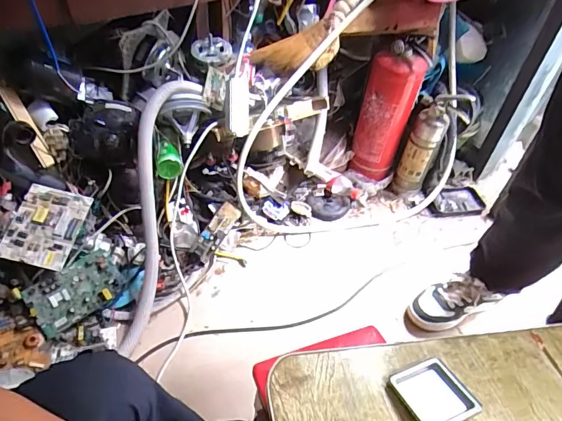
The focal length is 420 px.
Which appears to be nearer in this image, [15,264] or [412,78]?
[15,264]

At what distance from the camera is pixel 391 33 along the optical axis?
115.5cm

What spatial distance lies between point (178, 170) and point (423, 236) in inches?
29.94

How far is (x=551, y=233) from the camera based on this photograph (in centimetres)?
84.6

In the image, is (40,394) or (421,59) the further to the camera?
(421,59)

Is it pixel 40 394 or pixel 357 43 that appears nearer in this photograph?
pixel 40 394

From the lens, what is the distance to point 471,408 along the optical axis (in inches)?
18.05

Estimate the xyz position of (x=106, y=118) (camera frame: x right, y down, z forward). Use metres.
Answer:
(-0.435, -0.229, 1.014)

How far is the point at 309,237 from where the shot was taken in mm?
1267

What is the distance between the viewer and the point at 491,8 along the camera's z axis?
4.155ft

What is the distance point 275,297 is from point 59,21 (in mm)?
813

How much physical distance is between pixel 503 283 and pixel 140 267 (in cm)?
87.7

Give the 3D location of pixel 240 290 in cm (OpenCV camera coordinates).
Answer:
(-10.9, 21.3, 111.9)

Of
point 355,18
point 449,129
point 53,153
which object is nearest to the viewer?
point 53,153

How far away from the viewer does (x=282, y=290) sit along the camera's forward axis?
3.738ft

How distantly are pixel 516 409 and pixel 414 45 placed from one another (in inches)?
37.18

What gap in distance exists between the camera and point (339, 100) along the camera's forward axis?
1.393 m

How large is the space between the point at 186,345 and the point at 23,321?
1.228 feet

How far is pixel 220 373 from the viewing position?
37.18 inches

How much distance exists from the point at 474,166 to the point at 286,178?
0.654 meters

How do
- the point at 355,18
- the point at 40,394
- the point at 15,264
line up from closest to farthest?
the point at 40,394 → the point at 15,264 → the point at 355,18

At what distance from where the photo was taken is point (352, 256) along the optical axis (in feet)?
4.040

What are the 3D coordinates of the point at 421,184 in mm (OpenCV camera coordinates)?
(450, -85, 1406)
